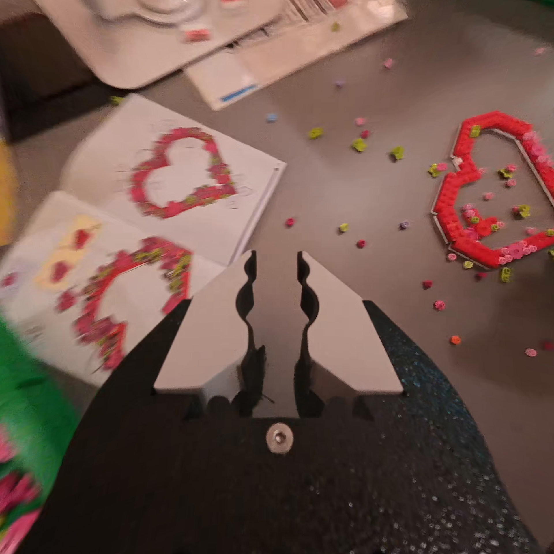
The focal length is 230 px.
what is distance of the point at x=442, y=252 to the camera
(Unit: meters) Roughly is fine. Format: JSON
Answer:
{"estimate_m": 0.24}
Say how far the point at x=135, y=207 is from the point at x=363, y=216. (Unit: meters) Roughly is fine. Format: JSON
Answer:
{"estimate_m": 0.22}
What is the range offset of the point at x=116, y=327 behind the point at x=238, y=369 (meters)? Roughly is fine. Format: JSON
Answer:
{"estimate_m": 0.12}
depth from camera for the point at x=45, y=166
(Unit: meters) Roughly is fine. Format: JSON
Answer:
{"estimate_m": 0.21}
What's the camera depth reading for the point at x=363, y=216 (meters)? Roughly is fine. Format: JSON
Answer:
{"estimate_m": 0.24}
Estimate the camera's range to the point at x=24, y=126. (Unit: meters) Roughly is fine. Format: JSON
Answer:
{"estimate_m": 0.22}
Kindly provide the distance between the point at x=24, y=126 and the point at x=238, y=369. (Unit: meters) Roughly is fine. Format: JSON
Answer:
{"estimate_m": 0.31}
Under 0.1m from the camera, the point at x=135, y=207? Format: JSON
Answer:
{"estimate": false}
